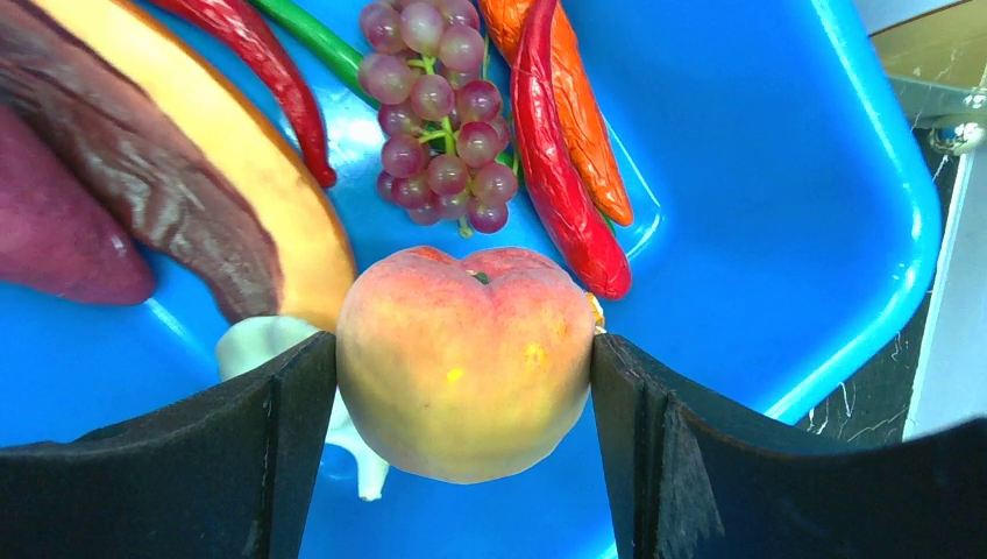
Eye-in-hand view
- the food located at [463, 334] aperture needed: 7 centimeters
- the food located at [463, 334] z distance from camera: 12 centimeters
